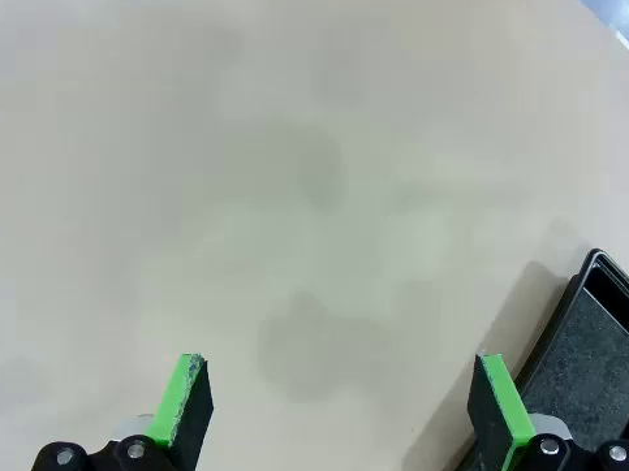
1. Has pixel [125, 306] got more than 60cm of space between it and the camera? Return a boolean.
False
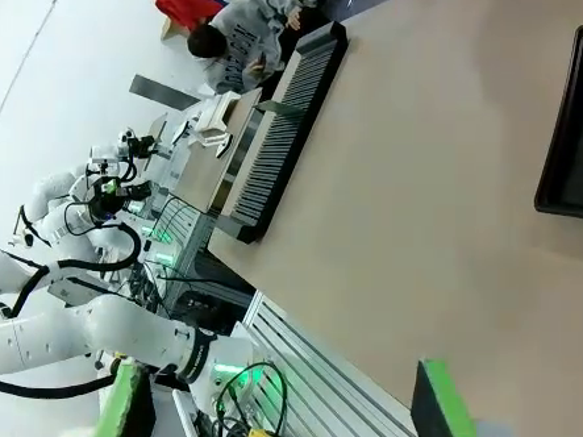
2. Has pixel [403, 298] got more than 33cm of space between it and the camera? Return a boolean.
True
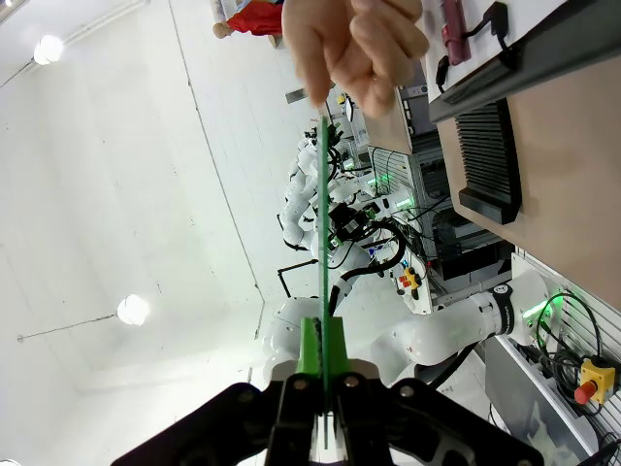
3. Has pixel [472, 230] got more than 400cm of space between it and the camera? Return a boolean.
False
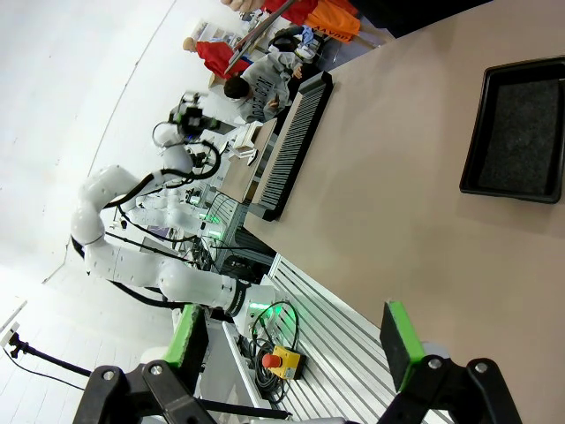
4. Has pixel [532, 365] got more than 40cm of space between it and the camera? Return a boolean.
False
